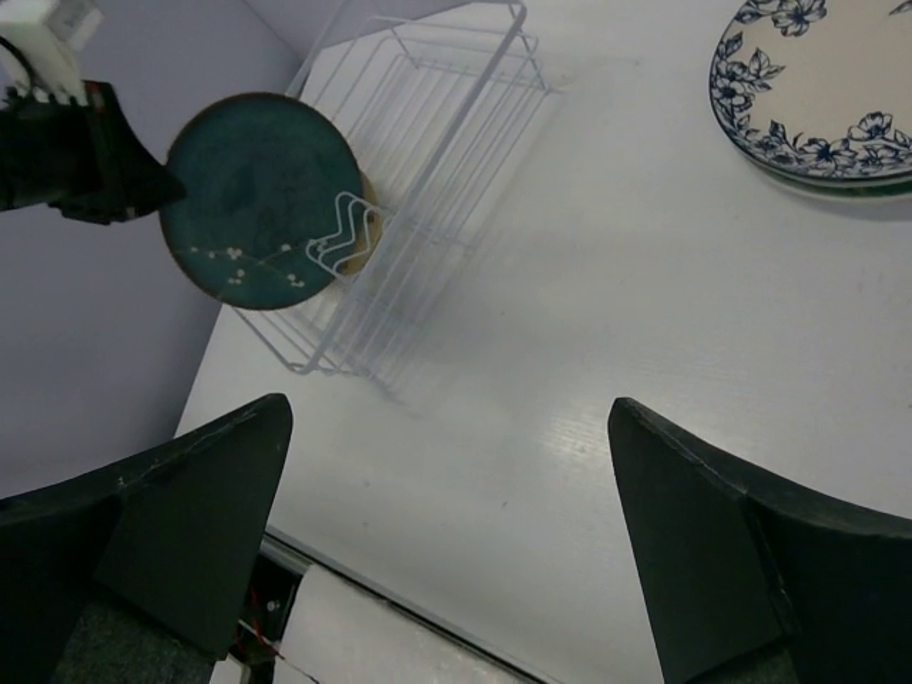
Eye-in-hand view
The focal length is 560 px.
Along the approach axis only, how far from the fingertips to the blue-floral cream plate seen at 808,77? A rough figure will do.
0.35 m more.
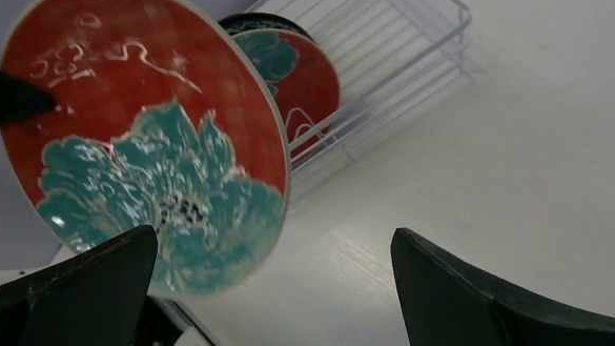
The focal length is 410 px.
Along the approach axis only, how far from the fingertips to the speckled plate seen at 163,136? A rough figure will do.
0.11 m more.
